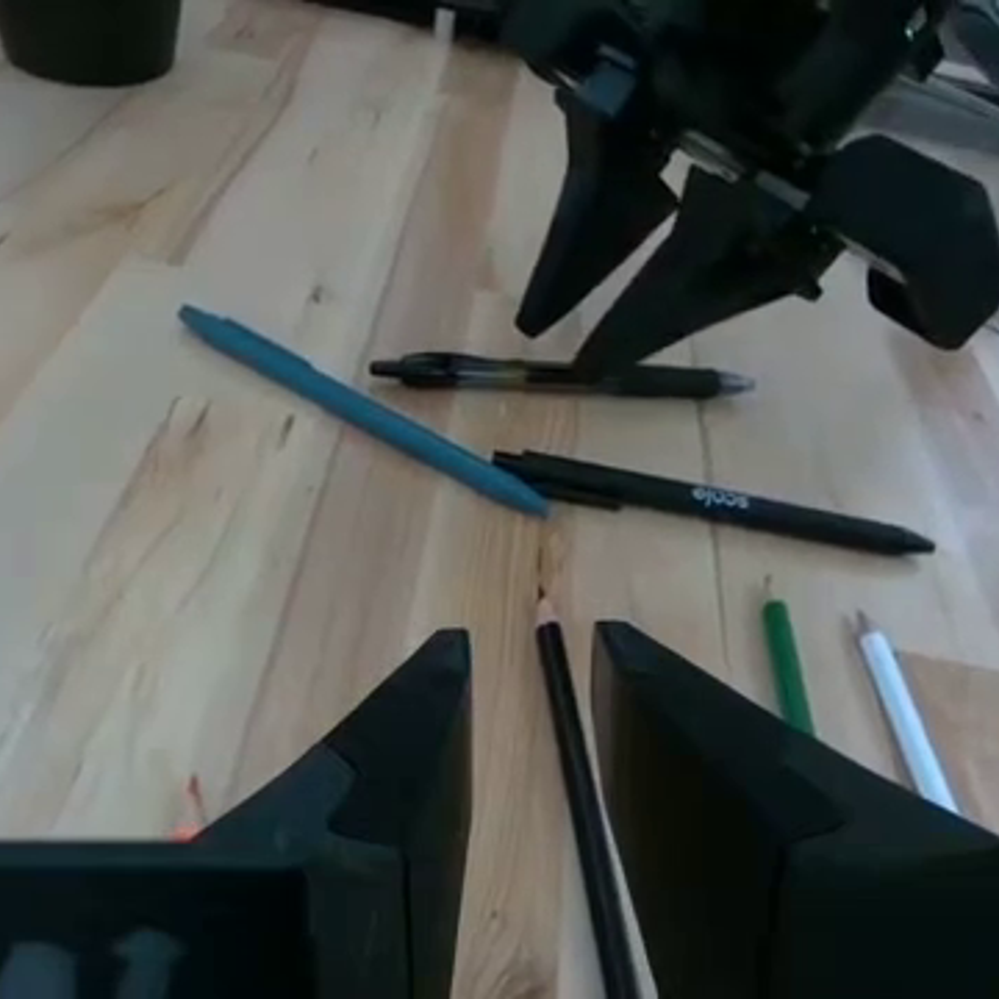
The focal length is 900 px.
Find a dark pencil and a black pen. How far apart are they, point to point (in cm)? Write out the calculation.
Dark pencil: pixel (550, 639), depth: about 23.9 cm
Black pen: pixel (567, 481), depth: about 28.3 cm
Offset in the image plane: about 4.5 cm
Depth offset = 28.3 - 23.9 = 4.4 cm
Total distance = sqrt(offset in the image plane^2 + depth offset^2) = sqrt(4.5^2 + 4.4^2) = 6.3 cm
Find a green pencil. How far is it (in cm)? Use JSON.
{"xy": [778, 625], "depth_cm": 25.5}
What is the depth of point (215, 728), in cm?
21.0
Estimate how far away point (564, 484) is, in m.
0.284
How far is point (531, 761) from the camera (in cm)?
21.7
